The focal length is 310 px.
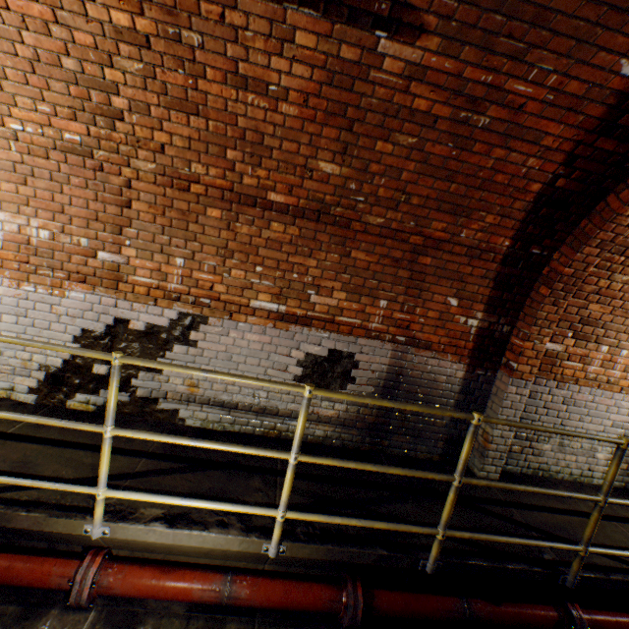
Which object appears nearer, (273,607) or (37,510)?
(37,510)

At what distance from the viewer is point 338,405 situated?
370 cm

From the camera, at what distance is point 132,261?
3201 mm

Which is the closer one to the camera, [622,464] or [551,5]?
[551,5]

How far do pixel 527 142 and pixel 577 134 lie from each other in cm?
34

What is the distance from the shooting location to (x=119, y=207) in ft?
9.97

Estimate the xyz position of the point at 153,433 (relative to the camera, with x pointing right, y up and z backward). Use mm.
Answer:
(-1076, -799, -2105)

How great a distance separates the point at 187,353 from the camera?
11.2 feet

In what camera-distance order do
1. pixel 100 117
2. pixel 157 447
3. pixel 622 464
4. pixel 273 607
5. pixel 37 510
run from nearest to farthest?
pixel 37 510 < pixel 273 607 < pixel 100 117 < pixel 157 447 < pixel 622 464

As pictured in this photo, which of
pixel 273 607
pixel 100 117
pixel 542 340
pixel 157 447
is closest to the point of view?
pixel 273 607

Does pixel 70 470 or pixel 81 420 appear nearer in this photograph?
pixel 70 470

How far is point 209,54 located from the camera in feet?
7.44

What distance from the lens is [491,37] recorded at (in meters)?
1.98

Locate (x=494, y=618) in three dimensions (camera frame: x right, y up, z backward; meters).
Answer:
(1.53, -2.57, -2.66)

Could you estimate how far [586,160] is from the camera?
8.61 feet

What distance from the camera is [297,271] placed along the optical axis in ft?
10.9

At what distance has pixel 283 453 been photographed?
220 cm

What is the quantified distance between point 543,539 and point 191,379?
3.84 metres

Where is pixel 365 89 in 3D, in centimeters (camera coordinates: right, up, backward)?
(38, 168, -236)

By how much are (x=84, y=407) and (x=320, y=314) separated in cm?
278

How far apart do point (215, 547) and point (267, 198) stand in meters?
2.93

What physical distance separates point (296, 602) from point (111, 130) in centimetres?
416

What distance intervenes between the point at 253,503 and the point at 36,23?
3943 millimetres
